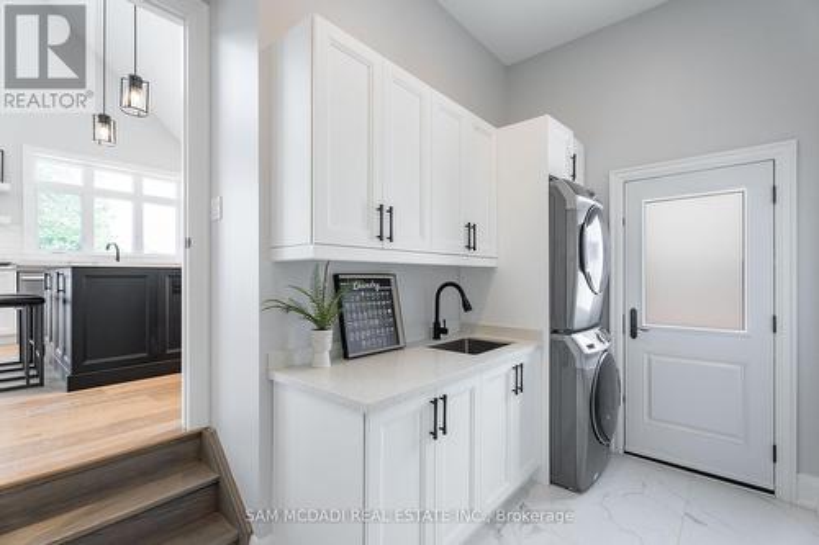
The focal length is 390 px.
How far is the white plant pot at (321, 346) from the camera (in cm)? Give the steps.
Edge pixels: (321, 330), (321, 367)
True size ≈ 17.5 cm
Size in pixels = 367 - 330 = 37 px
Distance from the camera = focal length * true size / size in pixels = 390 * 17.5 / 37 = 184.5 cm
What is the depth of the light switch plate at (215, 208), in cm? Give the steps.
Edge pixels: (216, 196), (216, 221)
True size ≈ 12.7 cm
Size in pixels = 221 - 196 = 25 px
Distance from the camera = focal length * true size / size in pixels = 390 * 12.7 / 25 = 198.1 cm
